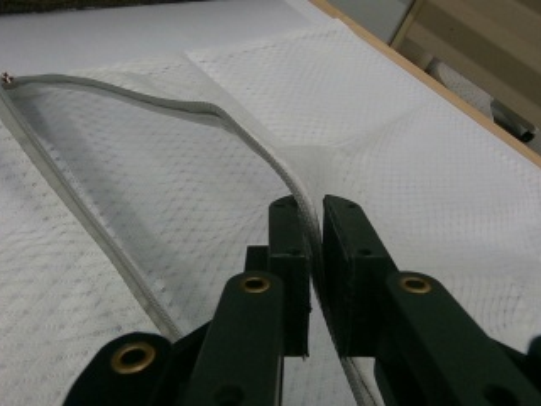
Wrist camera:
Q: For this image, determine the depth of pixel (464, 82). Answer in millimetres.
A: 1584mm
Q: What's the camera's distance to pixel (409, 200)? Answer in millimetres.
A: 235mm
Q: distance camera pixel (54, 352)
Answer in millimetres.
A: 125mm
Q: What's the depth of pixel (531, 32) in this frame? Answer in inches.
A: 43.0in
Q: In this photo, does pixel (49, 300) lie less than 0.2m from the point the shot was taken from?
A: yes
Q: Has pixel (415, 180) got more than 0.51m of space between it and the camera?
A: no
